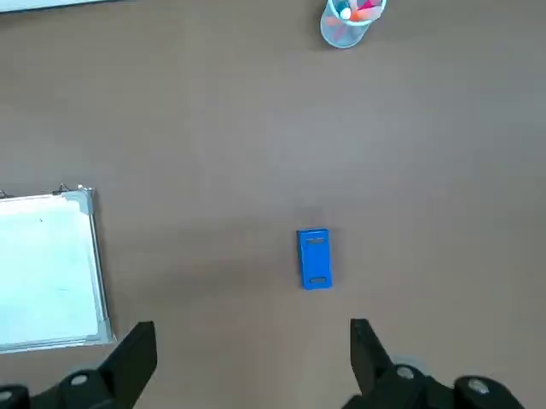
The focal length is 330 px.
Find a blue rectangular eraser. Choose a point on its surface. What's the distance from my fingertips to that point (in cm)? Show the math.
Where the fingertips would meet: pixel (256, 321), depth ≈ 15.6 cm
Blue rectangular eraser: pixel (313, 240), depth ≈ 59.5 cm
Ahead = object depth - fingertip depth = 59.5 - 15.6 = 43.9 cm
Right of the fingertips ≈ 7.9 cm
Down from the fingertips ≈ 0.8 cm
Distance = sqrt(ahead^2 + right^2 + down^2) = sqrt(43.9^2 + 7.9^2 + 0.8^2) = 44.6 cm
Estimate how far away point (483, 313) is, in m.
0.64
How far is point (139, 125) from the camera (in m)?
0.61
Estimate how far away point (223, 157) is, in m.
0.61
